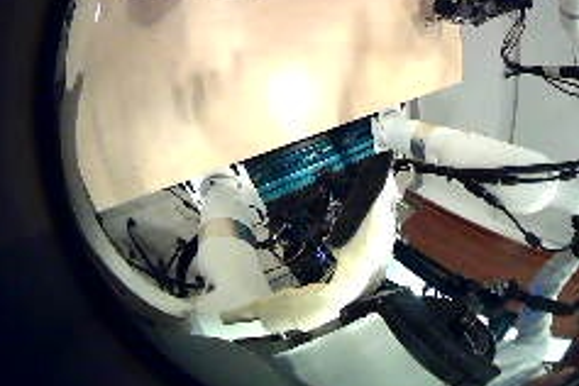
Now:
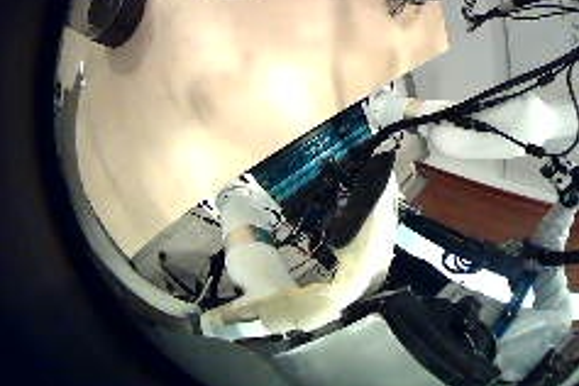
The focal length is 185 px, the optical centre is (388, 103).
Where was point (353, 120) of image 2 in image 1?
[357, 134]
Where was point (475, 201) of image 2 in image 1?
[462, 237]
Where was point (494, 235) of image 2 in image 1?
[478, 275]
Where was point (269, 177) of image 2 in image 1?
[261, 174]
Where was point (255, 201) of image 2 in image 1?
[241, 195]
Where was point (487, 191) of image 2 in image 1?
[475, 230]
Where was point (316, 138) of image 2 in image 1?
[316, 144]
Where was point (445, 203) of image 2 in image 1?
[431, 236]
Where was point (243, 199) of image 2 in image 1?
[229, 190]
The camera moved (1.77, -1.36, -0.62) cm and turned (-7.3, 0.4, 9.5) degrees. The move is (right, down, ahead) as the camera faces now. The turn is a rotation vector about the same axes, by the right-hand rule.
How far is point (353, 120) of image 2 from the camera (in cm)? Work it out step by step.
Same point in image 1: (357, 134)
Lens distortion: small
With the camera's turn undone = (357, 134) rotated by (7.3, -0.4, -9.5) degrees = (360, 115)
Shift in x = 360 - 353 = 7 px, too small to triangulate
Depth by eye ≈ 49.4 cm
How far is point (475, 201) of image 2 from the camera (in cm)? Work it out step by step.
Same point in image 1: (462, 237)
Lens distortion: too large to triangulate
Depth by eye ≈ 133.3 cm
